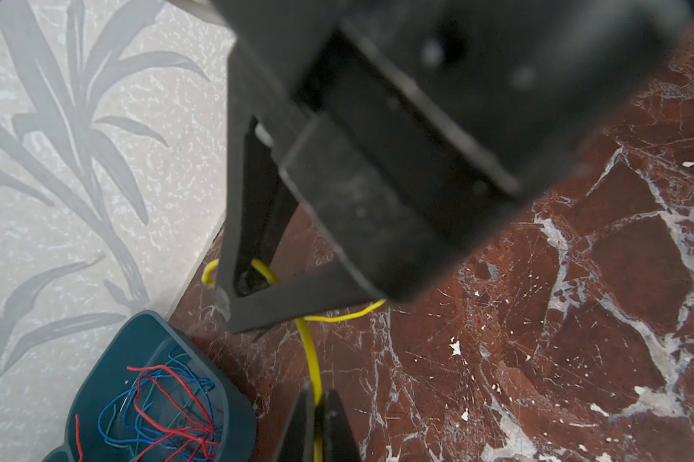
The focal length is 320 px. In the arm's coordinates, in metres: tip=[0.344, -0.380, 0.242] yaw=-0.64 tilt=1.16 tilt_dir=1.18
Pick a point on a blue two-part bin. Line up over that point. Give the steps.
Blue two-part bin: pixel (143, 343)
Where the gripper would land: (457, 451)
Offset right in the picture ≈ -0.379 m
Offset up in the picture ≈ 0.128 m
Picture right, in the arm's axes = (cos(yaw), sin(yaw)) = (cos(-0.64), sin(-0.64)) = (0.802, -0.597)
Picture up, in the arm's axes = (-sin(yaw), cos(yaw)) = (0.597, 0.802)
Move = offset right × picture right + offset up × picture up = -0.379 × (0.802, -0.597) + 0.128 × (0.597, 0.802) = (-0.228, 0.329) m
Target = tip + move = (0.344, -0.380) + (-0.228, 0.329) = (0.116, -0.051) m
Length of the move = √((-0.228)² + 0.329²) = 0.400 m
Lined up to begin with (within 0.02 m)? 0.400 ≥ 0.02, so no
